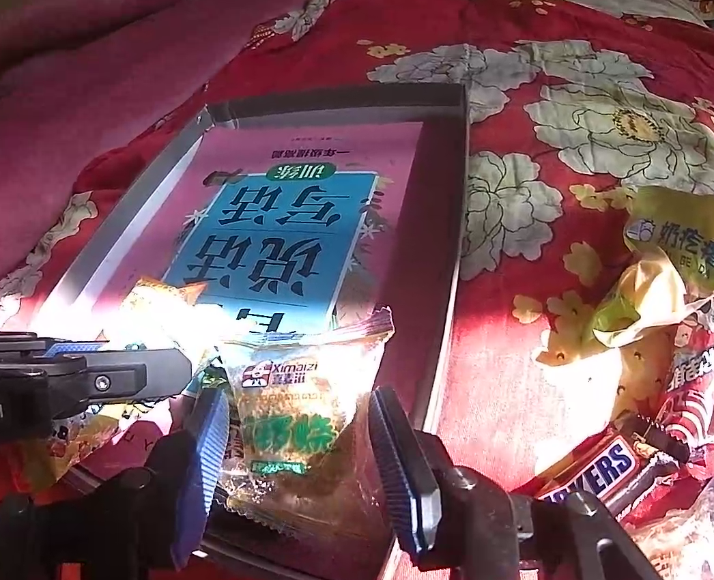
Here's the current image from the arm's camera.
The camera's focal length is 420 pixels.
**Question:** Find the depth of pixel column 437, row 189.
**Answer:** It's roughly 23.7 centimetres from the lens.

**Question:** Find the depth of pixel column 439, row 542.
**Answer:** It's roughly 6.9 centimetres from the lens.

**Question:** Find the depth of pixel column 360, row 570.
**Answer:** It's roughly 12.1 centimetres from the lens.

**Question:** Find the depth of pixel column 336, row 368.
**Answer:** It's roughly 11.8 centimetres from the lens.

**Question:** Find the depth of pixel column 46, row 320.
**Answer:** It's roughly 20.1 centimetres from the lens.

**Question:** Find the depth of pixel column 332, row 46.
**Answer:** It's roughly 42.1 centimetres from the lens.

